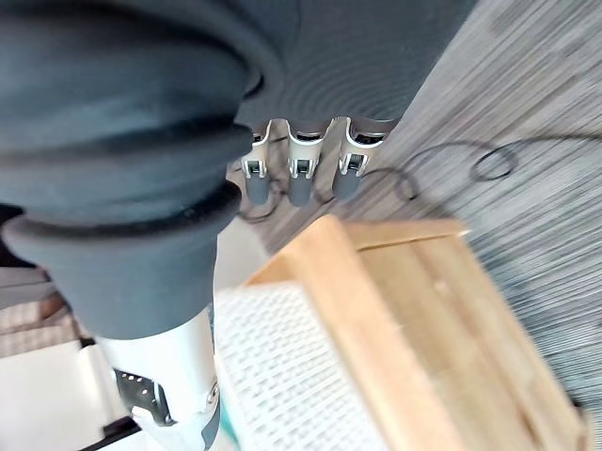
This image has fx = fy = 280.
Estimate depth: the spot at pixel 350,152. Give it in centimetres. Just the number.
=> 13.6
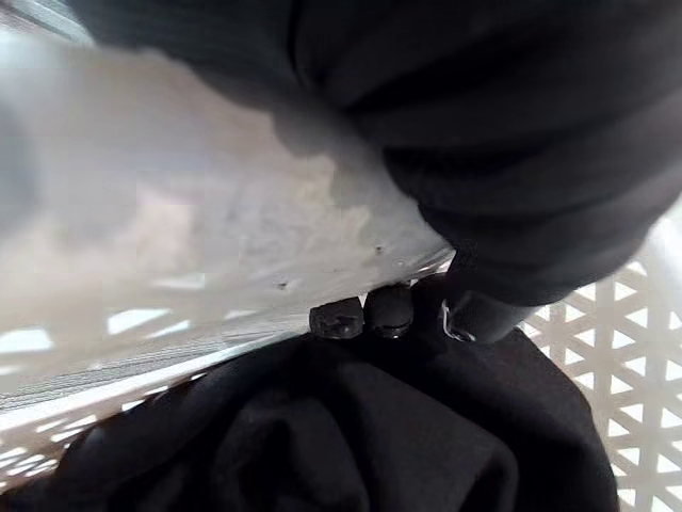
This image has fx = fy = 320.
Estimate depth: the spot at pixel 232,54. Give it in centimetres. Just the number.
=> 4.9
